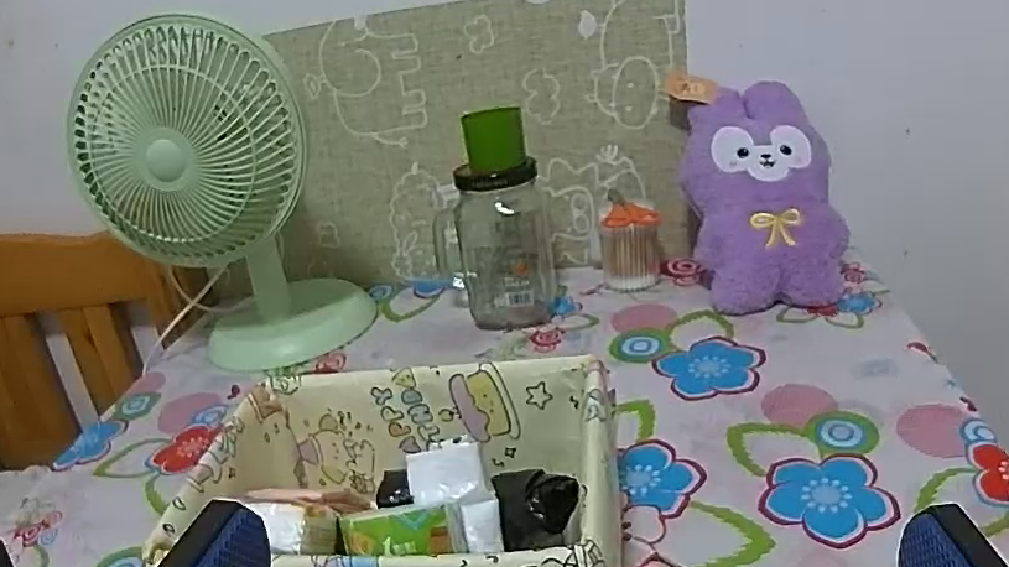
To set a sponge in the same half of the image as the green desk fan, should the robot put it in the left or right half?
left
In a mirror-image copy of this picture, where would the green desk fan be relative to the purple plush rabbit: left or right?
right
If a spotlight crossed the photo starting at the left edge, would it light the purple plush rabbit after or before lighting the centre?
after
